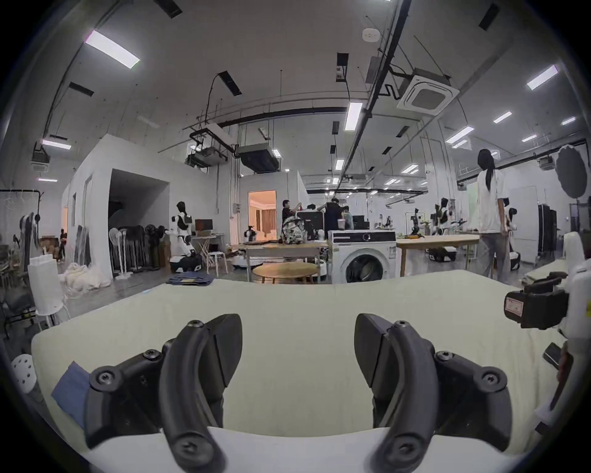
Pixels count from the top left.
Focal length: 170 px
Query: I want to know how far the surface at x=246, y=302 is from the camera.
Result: 71.6 centimetres
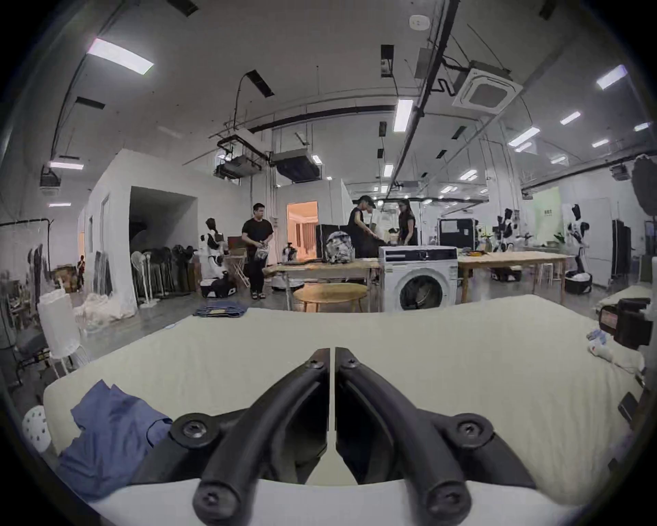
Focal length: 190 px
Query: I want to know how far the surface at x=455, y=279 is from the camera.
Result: 128.6 centimetres
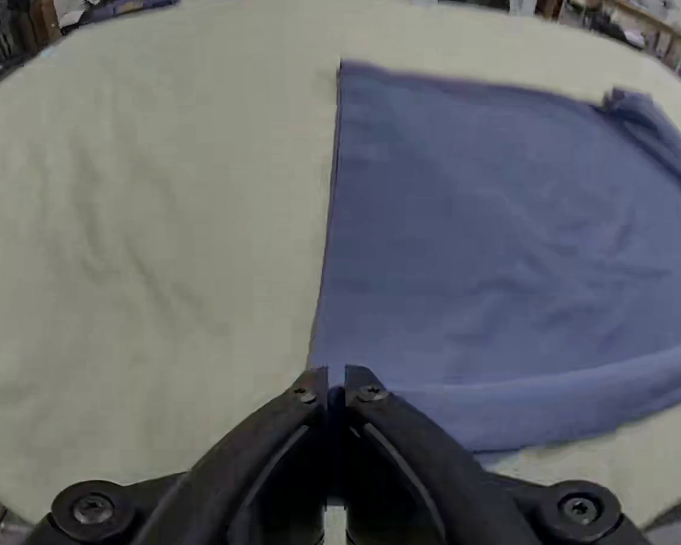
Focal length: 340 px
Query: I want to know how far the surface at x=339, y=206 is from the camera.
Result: 25.8 centimetres
